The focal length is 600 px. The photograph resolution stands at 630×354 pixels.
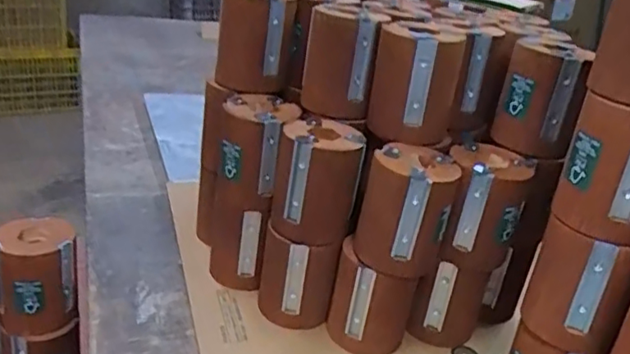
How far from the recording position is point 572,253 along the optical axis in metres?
0.463

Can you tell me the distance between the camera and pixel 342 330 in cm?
58.6

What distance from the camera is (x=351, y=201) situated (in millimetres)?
568

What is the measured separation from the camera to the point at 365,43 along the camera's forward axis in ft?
1.953

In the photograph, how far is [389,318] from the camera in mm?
578

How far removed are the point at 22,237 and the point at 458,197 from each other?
442 millimetres

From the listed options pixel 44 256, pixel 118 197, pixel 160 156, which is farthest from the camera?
pixel 160 156

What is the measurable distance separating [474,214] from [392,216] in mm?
84

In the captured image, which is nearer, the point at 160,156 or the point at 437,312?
the point at 437,312

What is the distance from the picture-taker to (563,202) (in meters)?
0.471

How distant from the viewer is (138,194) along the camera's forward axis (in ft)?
2.802

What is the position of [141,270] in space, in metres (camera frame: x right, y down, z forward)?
(-0.197, 0.106, 0.676)

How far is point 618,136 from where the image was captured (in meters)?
0.424

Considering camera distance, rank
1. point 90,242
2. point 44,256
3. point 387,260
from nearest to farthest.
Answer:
point 387,260 < point 44,256 < point 90,242

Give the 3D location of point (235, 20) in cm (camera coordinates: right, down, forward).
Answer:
(-8.7, -17.3, 65.8)

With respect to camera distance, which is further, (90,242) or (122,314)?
(90,242)

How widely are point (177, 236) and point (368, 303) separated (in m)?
0.295

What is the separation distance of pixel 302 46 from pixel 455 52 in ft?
0.578

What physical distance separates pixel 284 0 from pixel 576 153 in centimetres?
34.8

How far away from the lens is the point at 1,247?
0.594 metres

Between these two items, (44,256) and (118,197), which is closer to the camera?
(44,256)

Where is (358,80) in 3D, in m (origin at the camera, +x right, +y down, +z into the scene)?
(0.043, -0.097, 0.602)

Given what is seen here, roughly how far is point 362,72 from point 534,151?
7.47 inches
